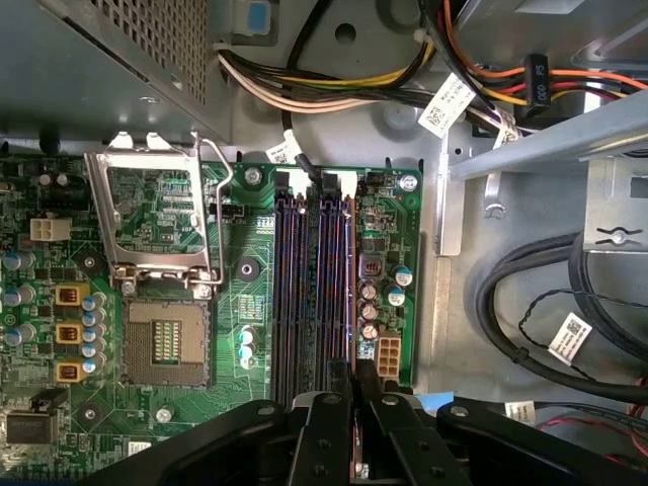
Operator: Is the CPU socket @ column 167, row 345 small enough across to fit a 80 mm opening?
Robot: yes
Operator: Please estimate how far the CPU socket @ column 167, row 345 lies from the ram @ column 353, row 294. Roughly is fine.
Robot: 93 mm
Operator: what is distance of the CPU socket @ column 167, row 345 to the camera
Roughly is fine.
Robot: 191 mm
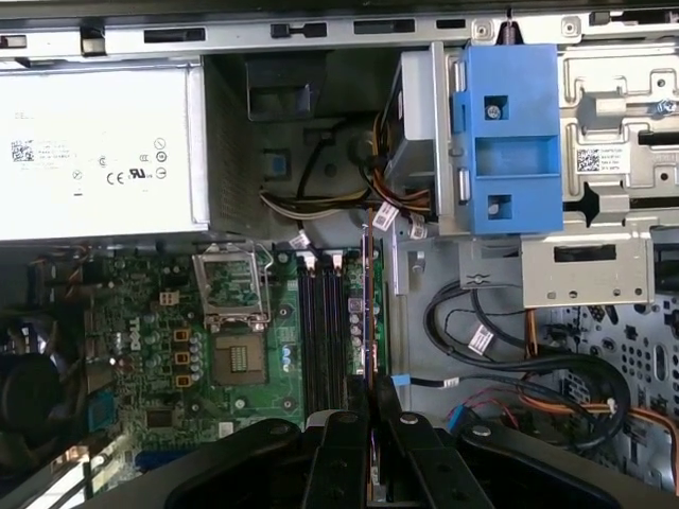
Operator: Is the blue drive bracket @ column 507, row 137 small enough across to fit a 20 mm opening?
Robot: no
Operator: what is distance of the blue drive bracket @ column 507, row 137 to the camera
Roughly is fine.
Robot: 181 mm
